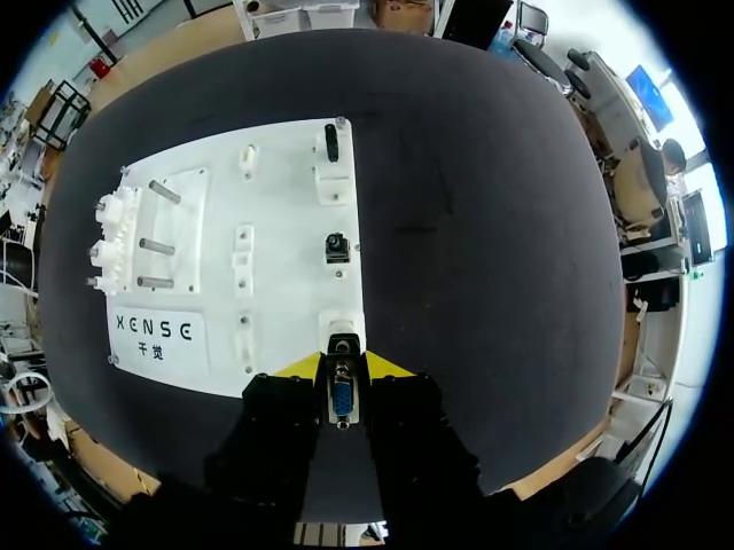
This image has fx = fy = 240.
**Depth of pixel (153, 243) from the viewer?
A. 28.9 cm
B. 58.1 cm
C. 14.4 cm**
C. 14.4 cm

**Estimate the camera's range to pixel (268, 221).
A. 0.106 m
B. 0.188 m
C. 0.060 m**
B. 0.188 m

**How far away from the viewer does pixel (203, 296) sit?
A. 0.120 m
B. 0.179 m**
B. 0.179 m

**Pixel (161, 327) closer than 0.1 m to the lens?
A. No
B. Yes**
A. No

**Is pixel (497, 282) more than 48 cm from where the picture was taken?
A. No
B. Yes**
A. No

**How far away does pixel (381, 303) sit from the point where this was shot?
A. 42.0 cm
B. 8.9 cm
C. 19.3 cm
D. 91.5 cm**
C. 19.3 cm

